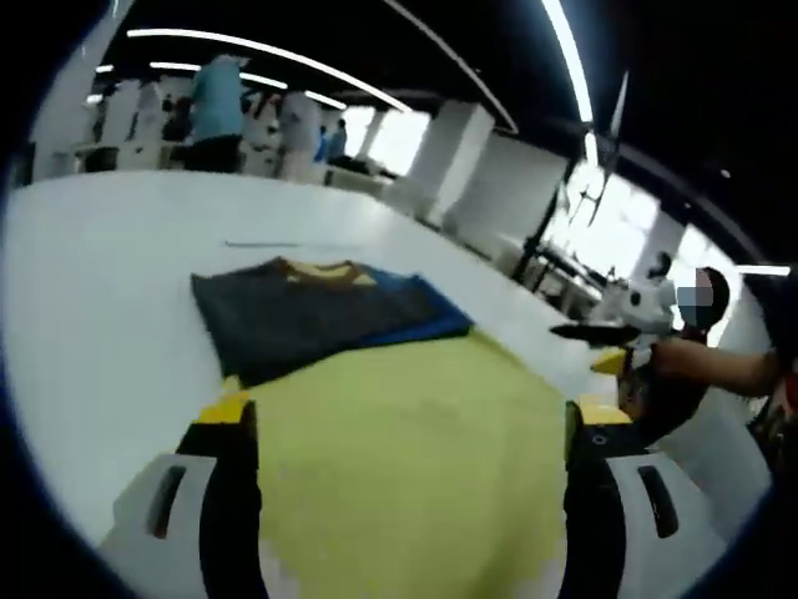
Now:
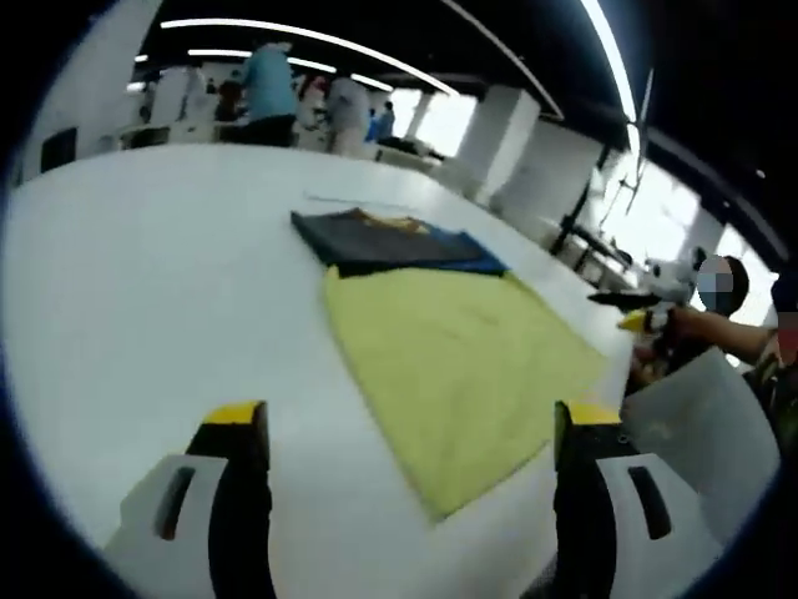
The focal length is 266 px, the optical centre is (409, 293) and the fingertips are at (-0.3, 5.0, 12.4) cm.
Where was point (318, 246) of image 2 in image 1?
[219, 333]
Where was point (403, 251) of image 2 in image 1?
[337, 325]
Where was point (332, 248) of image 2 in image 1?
[238, 338]
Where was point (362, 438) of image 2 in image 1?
out of view
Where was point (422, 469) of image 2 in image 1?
out of view
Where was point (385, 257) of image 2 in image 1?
[312, 343]
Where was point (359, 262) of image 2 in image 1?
[274, 360]
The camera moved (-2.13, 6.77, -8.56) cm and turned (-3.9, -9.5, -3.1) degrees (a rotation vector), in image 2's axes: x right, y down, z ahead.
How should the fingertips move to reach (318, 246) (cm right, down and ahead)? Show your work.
Match in image 1: (219, 333)
Lens distortion: too large to triangulate
Depth ≈ 28.7 cm
Right of the camera ≈ -10.4 cm
Down from the camera ≈ -5.4 cm
Offset = (right, down, depth) - fingertips = (-10.4, -5.4, 28.7) - (-0.3, 5.0, 12.4) = (-10.1, -10.4, 16.3) cm
Between the fingers? no
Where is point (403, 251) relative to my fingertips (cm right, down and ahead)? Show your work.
Match in image 1: (337, 325)
Lens distortion: small
Corrected for the turn = (337, 325) rotated by (3.9, 9.5, 3.1) degrees = (382, 303)
Parallax in y = 303 - 251 = 52 px
Pixels from centre = 303 - 293 = 10 px
Depth = (focal length × move down - pixels from centre × move ahead) / parallax = (266 × 6.77 - 10 × (-8.56)) / 52 = (1800.82 - (-85.6)) / 52 = 1886.42 / 52 = 36.3 cm
Right of the camera = (x - centre x) × depth / focal length = (403 - 409) × 36.3 / 266 = -0.8 cm
Down from the camera = (y - centre y) × depth / focal length = (251 - 293) × 36.3 / 266 = -5.7 cm
Offset = (right, down, depth) - fingertips = (-0.8, -5.7, 36.3) - (-0.3, 5.0, 12.4) = (-0.5, -10.7, 23.9) cm
Between the fingers? no
